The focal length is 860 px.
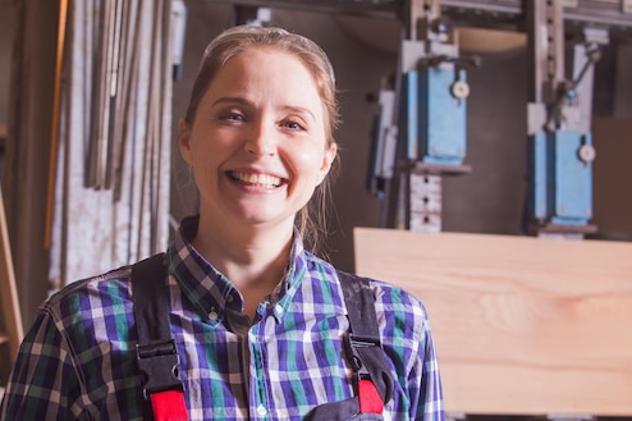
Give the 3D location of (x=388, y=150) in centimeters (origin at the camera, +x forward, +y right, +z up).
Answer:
(360, 30, 25)

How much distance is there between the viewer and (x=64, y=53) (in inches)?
116

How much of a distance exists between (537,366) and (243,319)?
1.95m

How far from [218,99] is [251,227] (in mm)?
178

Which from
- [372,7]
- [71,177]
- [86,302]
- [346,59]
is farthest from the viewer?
[346,59]

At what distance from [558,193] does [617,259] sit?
1.08 feet

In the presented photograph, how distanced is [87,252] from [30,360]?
1.75m

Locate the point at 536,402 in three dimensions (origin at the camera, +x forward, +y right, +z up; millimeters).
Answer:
(2828, 717, -624)

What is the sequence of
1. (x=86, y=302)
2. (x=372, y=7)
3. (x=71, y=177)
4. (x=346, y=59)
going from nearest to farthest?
(x=86, y=302) → (x=71, y=177) → (x=372, y=7) → (x=346, y=59)

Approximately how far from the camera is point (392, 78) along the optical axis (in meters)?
3.81

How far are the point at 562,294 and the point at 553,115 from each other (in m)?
0.79

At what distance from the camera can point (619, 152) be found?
14.9 feet

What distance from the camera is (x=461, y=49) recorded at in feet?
15.4

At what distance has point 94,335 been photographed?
3.56 feet

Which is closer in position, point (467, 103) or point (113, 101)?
point (113, 101)

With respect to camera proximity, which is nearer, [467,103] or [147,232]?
[147,232]

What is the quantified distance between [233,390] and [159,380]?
0.10 metres

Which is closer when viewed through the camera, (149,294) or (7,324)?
(149,294)

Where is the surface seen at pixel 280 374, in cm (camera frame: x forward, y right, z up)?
(112, -5, -21)

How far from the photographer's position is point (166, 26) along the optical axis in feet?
9.70

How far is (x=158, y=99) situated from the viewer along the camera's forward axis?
290 centimetres

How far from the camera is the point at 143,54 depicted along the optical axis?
2.91m

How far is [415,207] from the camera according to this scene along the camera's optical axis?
320 cm
